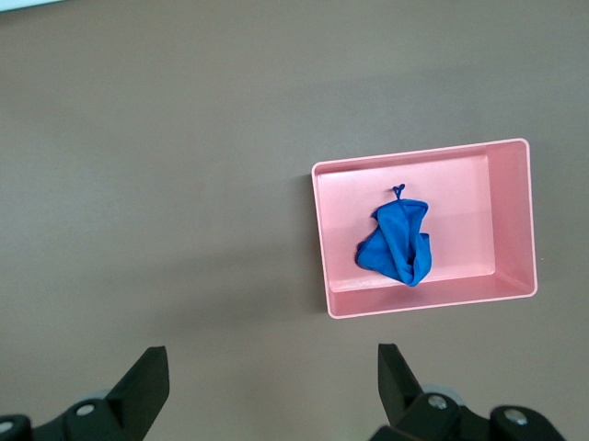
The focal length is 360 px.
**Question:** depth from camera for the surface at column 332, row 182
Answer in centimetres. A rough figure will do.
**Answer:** About 62 centimetres.

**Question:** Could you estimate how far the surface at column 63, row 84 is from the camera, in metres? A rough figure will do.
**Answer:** Close to 0.62 metres.

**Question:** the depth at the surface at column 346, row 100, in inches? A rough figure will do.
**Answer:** It's roughly 24 inches from the lens.

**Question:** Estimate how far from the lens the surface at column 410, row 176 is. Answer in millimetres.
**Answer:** I'd estimate 618 millimetres.

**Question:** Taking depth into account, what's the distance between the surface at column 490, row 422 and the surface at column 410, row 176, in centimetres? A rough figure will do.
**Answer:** 55 centimetres

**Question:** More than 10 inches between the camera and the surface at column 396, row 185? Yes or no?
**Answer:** Yes.

